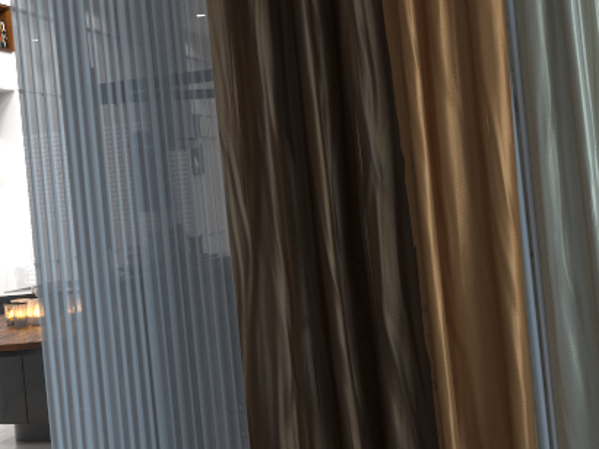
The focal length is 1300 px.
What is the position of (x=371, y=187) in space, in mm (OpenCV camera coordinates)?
(153, -79, 2817)

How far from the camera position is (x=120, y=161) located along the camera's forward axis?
9.96ft

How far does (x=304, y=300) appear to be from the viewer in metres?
2.85

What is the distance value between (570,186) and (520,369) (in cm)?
39

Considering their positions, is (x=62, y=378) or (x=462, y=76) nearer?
(x=462, y=76)

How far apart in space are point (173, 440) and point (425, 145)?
0.91 m

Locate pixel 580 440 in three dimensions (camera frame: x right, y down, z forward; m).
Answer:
(0.58, 0.44, 2.78)

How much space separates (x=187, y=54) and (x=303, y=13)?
34 centimetres

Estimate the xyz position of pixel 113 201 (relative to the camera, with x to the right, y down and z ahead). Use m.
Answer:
(-0.44, -0.06, 3.04)

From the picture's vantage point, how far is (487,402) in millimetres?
2803

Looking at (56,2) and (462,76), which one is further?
(56,2)

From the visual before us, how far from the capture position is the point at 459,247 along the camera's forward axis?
2.81 metres

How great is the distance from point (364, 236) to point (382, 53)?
399 millimetres

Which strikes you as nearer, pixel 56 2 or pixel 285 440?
pixel 285 440

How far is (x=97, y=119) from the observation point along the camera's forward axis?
3.04 m

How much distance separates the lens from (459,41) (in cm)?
281

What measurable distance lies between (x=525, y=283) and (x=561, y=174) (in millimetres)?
243

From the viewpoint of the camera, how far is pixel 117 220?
305 cm

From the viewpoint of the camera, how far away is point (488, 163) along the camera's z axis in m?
2.75

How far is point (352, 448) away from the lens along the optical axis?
2.79m

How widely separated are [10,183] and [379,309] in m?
8.07
